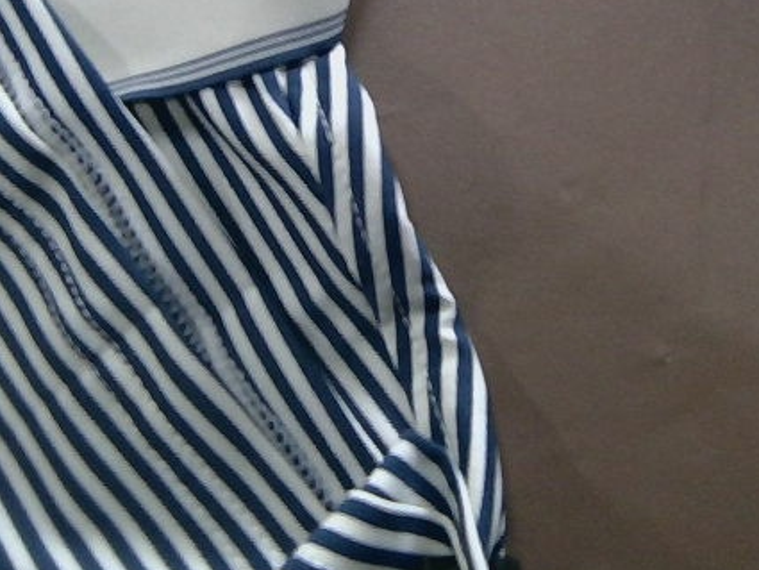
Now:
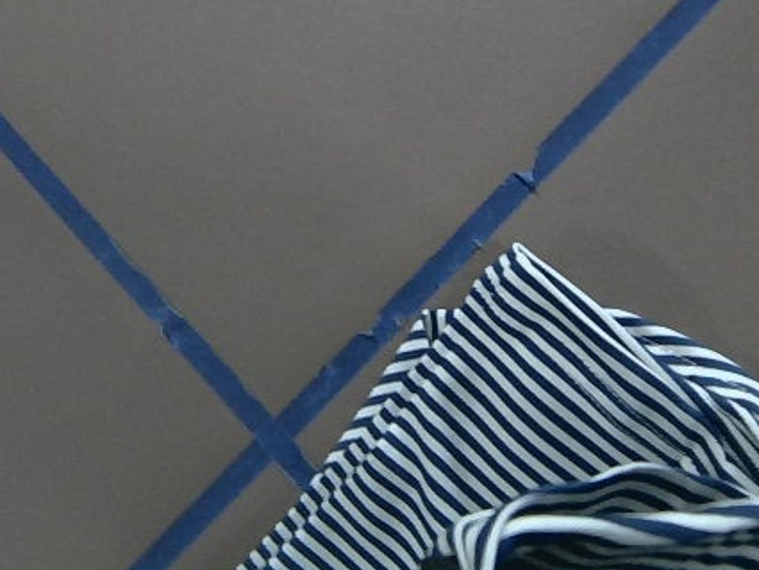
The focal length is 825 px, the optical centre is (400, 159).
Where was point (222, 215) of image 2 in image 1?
out of view
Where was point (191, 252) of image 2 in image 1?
out of view
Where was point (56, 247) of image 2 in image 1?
out of view
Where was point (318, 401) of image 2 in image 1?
out of view
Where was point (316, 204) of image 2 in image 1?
out of view
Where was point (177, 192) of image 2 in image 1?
out of view
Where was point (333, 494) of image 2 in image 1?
out of view
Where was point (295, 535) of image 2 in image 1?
out of view
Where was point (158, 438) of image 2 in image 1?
out of view
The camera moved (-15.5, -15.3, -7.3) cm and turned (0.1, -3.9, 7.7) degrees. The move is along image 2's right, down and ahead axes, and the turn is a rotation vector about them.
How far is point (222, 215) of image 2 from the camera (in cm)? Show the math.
In image 1: out of view, so can't triangulate
Depth by eye: about 30.6 cm
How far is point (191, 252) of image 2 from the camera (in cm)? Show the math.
In image 1: out of view, so can't triangulate
Depth by eye: about 30.6 cm
